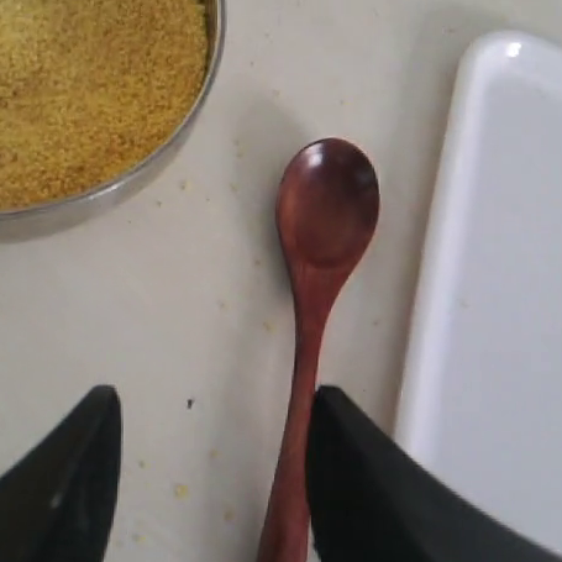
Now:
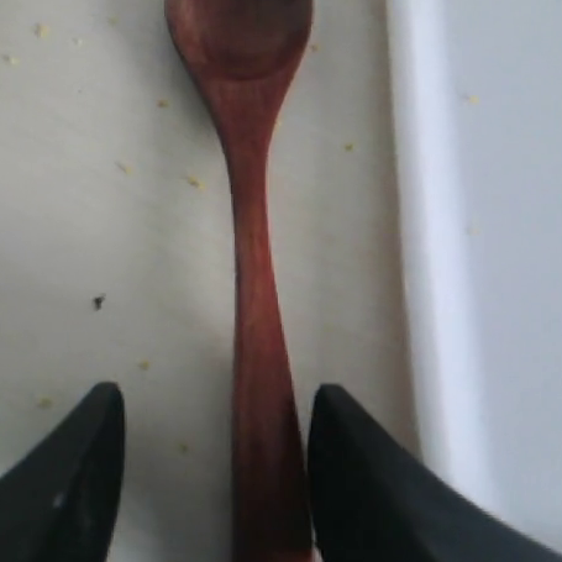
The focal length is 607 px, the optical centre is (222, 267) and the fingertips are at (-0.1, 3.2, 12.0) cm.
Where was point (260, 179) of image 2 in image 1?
[317, 344]
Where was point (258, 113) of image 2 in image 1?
[325, 293]
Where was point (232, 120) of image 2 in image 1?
[306, 295]
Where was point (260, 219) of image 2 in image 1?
[312, 374]
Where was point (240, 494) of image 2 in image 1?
out of view
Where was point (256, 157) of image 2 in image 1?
[317, 327]
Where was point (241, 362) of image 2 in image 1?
[281, 480]
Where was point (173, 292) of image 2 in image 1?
[241, 404]
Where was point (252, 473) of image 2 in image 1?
[274, 553]
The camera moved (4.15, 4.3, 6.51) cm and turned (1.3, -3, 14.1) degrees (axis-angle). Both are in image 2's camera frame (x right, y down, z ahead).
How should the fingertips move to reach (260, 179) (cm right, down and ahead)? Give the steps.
In image 1: (317, 344)
Lens distortion: small
With the camera's turn undone = (317, 344) rotated by (-1.3, 3, -14.1) degrees = (368, 329)
Parallax in y = 329 - 179 = 150 px
Pixels from centre = 329 - 267 = 62 px
Depth = (focal length * move down - pixels from centre * move ahead) / parallax = (607 * 4.3 - 62 * 6.51) / 150 = (2610.1 - 403.62) / 150 = 2206.48 / 150 = 14.7 cm
Right of the camera = (x - centre x) * depth / focal length = (260 - 222) * 14.7 / 607 = 0.9 cm
Down from the camera = (y - centre y) * depth / focal length = (179 - 267) * 14.7 / 607 = -2.1 cm
From the fingertips = (right, down, depth) - fingertips = (0.9, -2.1, 14.7) - (-0.1, 3.2, 12.0) = (1.0, -5.3, 2.7) cm
Is that point where the fingertips would close? no
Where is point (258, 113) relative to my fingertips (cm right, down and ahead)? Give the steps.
In image 1: (325, 293)
Lens distortion: small
With the camera's turn undone = (325, 293) rotated by (-1.3, 3, -14.1) degrees = (363, 277)
Parallax in y = 277 - 113 = 164 px
Pixels from centre = 277 - 267 = 10 px
Depth = (focal length * move down - pixels from centre * move ahead) / parallax = (607 * 4.3 - 10 * 6.51) / 164 = (2610.1 - 65.1) / 164 = 2545 / 164 = 15.5 cm
Right of the camera = (x - centre x) * depth / focal length = (258 - 222) * 15.5 / 607 = 0.9 cm
Down from the camera = (y - centre y) * depth / focal length = (113 - 267) * 15.5 / 607 = -3.9 cm
From the fingertips = (right, down, depth) - fingertips = (0.9, -3.9, 15.5) - (-0.1, 3.2, 12.0) = (1.0, -7.1, 3.5) cm
Is that point where the fingertips would close? no
